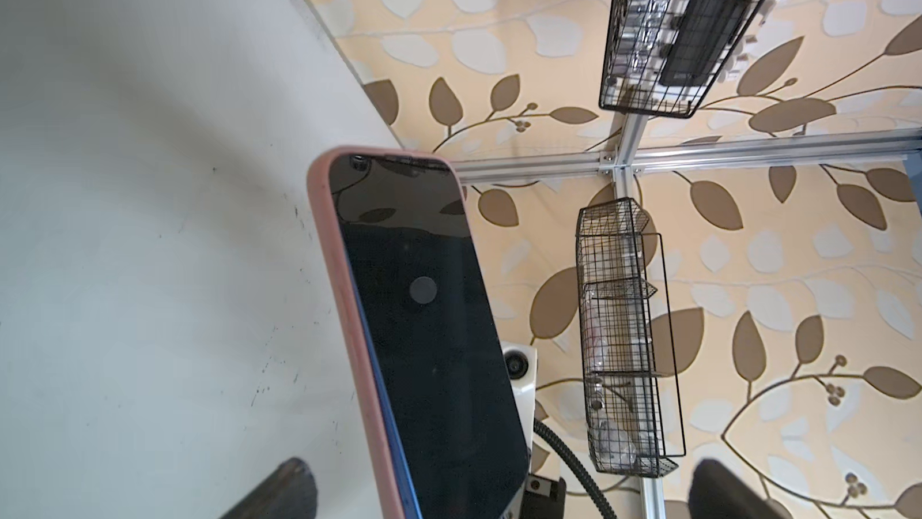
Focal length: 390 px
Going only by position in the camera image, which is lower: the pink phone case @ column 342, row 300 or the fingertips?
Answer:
The fingertips.
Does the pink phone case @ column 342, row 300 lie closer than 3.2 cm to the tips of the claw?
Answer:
No.
